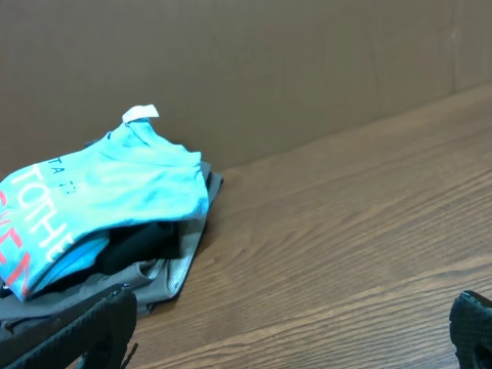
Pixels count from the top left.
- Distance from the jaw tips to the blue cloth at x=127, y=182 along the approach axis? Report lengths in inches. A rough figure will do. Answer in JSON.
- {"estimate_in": 11}
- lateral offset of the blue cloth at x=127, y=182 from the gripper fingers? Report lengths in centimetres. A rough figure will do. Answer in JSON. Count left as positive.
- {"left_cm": 20}
